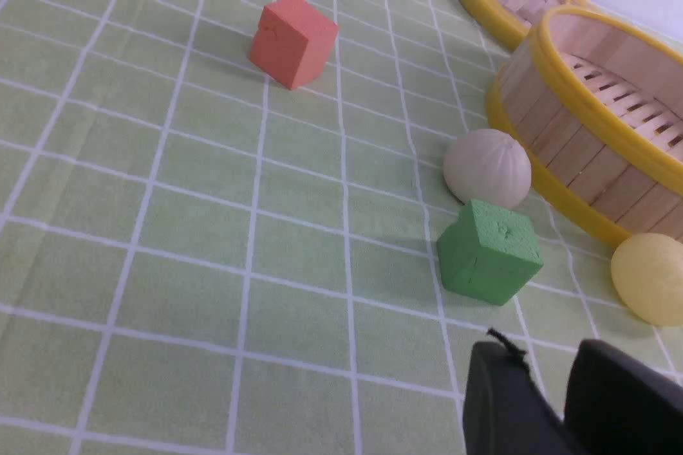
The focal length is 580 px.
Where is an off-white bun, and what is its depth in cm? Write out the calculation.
Location: (486, 167)
Edge pixels: (443, 161), (531, 172)
Apparent size = sqrt((531 - 443)**2 + (172 - 161)**2) = 89 px
Real size ~ 5.0 cm
Distance from the camera = focal length * real size / apparent size = 580 * 5.0 / 89 = 32.6 cm
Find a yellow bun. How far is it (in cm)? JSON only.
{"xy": [656, 277], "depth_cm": 31.1}
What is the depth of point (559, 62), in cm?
36.1
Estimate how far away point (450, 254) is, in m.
0.29
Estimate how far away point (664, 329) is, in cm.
33.1
